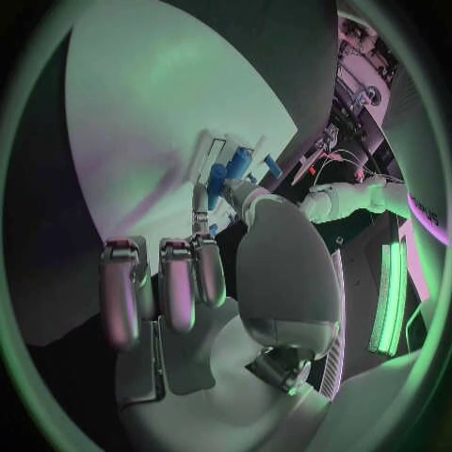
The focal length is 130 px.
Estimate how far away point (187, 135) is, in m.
0.103
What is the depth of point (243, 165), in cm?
14.3
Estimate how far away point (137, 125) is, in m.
0.067
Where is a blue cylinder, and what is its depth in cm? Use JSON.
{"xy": [239, 164], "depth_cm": 14.2}
